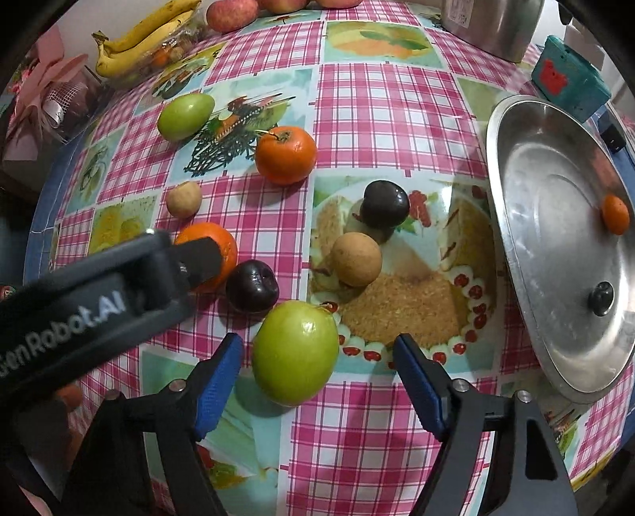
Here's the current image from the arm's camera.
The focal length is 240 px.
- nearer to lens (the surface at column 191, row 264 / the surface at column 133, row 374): The surface at column 191, row 264.
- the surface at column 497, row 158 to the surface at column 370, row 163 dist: 3 in.
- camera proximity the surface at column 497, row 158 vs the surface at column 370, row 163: The surface at column 497, row 158.
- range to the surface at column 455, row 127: 5 in.
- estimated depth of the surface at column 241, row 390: 5 in.
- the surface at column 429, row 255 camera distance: 5 in.
